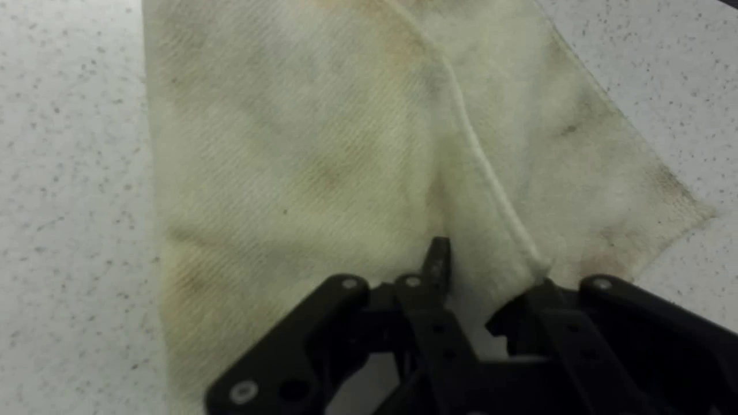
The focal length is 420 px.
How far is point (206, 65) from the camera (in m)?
0.155
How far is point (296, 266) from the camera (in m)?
0.167
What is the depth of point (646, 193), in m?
0.193
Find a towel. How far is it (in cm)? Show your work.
Location: (375, 124)
Edge pixels: (157, 207), (674, 179)
Size in the image = √((674 - 157)² + (207 - 179)²) = 518 px
Actual size ≈ 22.1 cm
Depth = focal length · actual size / size in the image = 420 · 22.1 / 518 = 17.9 cm
